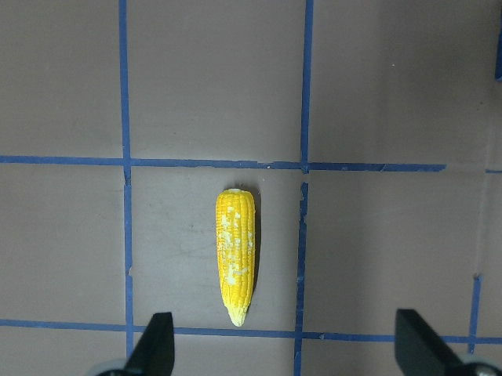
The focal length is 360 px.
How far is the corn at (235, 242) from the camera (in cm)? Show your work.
Physical size ≈ 20.4 cm
Edge pixels: (235, 189), (235, 325)
Apparent size = 325 - 189 = 136 px
Distance = focal length · physical size / apparent size = 360 · 20.4 / 136 = 54.0 cm
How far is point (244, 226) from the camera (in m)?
0.507
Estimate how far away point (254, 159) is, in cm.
54.2
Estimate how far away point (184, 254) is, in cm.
56.4
